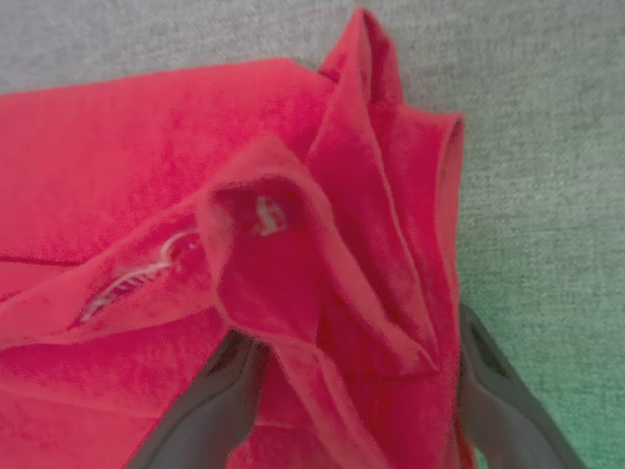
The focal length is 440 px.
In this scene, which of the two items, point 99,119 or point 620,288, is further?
point 99,119

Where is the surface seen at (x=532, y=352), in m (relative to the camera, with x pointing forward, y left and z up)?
(0.087, -0.047, -0.025)

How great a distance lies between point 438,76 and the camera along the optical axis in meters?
0.095

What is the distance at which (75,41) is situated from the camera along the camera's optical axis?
128 mm

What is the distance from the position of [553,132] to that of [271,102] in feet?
0.201

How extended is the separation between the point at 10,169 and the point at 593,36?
0.486ft

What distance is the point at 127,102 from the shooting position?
0.371 ft

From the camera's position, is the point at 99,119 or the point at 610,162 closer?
the point at 610,162

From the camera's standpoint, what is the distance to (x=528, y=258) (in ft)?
0.287

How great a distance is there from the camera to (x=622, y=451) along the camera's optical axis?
8.2 cm

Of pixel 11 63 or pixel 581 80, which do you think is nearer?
pixel 581 80

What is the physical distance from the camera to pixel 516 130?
8.9cm

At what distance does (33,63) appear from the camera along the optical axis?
0.435ft

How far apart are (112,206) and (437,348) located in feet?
0.280

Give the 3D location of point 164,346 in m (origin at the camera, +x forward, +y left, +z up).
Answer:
(0.108, 0.036, -0.027)

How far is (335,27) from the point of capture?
0.103 meters

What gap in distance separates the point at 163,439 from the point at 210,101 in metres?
0.072

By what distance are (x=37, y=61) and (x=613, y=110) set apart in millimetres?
152

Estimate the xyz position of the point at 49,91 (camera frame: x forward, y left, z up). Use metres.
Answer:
(0.124, 0.072, 0.039)

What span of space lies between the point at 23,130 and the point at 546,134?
13.3 cm

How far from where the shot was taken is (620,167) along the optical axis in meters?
0.082
